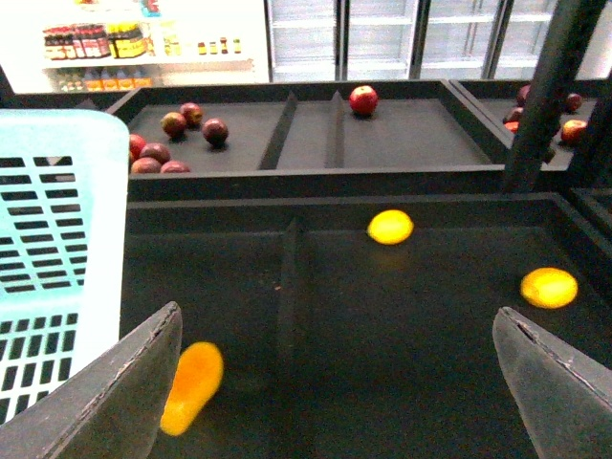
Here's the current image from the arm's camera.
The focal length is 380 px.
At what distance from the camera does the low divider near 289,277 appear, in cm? Around 68.6 cm
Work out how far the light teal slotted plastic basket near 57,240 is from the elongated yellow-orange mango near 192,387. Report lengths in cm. Around 22.1 cm
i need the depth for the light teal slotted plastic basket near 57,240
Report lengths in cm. Around 34.5 cm
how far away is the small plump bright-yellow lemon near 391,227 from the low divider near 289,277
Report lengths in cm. Around 23.1 cm
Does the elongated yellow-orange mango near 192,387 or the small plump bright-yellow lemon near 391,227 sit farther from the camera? The small plump bright-yellow lemon
